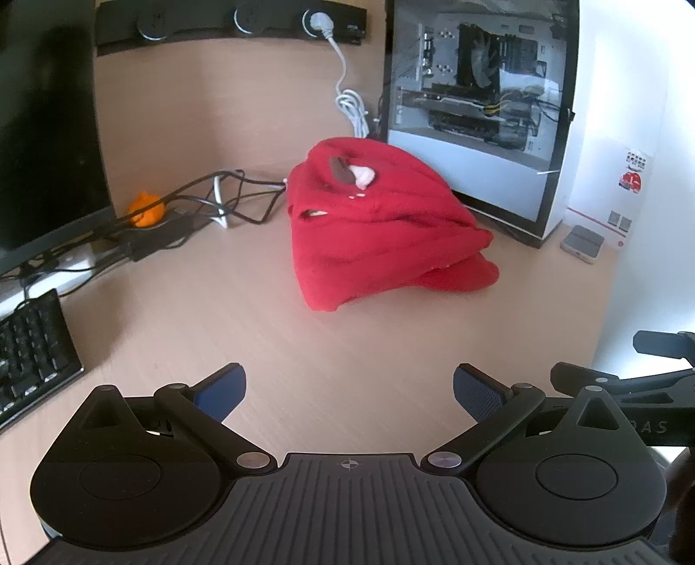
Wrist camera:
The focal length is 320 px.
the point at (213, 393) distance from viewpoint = 10.3 cm.
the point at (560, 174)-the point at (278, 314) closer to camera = The point at (278, 314).
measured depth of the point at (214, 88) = 38.9 cm.
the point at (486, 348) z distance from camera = 27.2 cm.
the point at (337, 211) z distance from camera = 33.2 cm.
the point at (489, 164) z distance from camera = 45.0 cm.
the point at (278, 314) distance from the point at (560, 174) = 39.8 cm.
